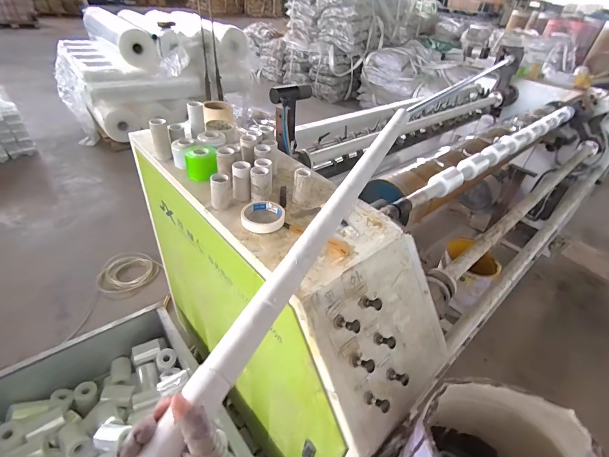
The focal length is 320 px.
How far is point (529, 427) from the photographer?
2.055 ft

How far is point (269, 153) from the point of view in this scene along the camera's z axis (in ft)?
2.458

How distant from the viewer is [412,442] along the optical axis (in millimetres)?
597

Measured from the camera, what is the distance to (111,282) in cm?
186.5

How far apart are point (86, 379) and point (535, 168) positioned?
3.043m

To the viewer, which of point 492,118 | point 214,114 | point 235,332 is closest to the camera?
point 235,332

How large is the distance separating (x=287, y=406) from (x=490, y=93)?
243.3cm

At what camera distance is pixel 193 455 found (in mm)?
290

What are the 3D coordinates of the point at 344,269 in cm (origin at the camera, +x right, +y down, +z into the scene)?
(7.5, 7.7, 58.8)

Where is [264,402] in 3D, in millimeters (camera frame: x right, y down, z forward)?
(-130, 564, 1021)

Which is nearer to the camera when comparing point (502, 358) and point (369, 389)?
point (369, 389)

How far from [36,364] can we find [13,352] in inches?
26.51

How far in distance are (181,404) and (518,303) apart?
2219 millimetres

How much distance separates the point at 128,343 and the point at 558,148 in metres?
2.903

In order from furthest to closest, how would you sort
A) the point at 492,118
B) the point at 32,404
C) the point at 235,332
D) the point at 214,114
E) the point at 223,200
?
the point at 492,118
the point at 32,404
the point at 214,114
the point at 223,200
the point at 235,332

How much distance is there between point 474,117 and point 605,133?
2.566 ft

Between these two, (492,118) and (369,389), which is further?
(492,118)

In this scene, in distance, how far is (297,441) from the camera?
37.18 inches

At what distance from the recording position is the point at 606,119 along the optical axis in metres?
2.012

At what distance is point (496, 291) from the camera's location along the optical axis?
1124 millimetres

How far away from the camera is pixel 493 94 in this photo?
7.380ft

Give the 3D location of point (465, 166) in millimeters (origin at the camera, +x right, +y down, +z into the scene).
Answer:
(569, -220, 1112)
